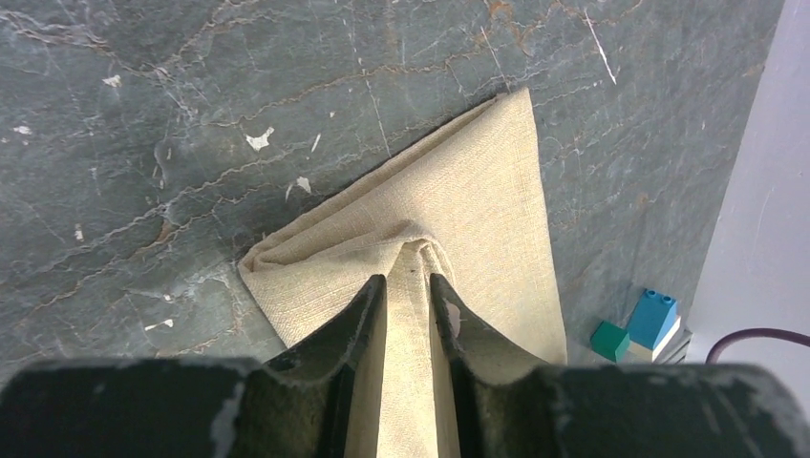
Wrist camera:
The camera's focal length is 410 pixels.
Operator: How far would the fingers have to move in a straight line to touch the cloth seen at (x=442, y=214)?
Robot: 2.8in away.
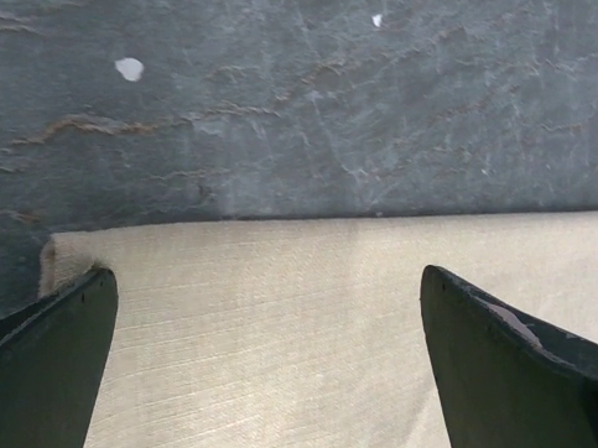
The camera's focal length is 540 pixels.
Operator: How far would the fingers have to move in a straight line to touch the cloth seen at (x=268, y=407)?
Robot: 2.7in away.
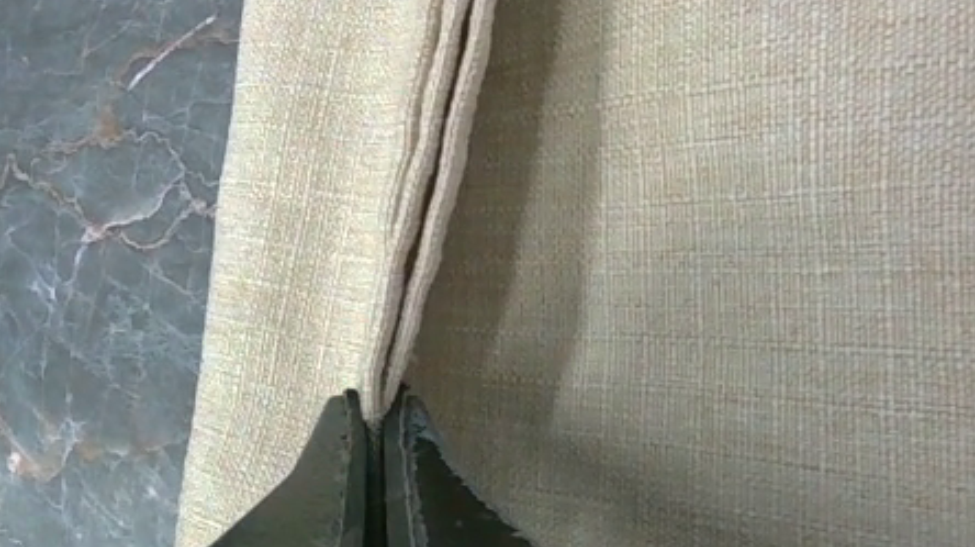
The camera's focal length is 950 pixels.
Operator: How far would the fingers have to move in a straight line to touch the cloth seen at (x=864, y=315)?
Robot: 2.8in away.
